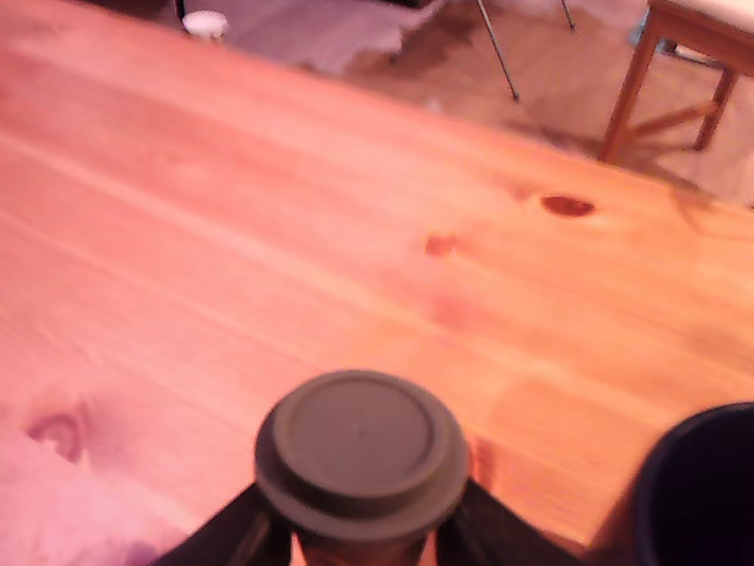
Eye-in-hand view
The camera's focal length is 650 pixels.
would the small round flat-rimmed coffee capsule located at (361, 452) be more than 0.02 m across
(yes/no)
yes
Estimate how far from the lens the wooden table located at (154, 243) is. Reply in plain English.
Close to 0.345 m.
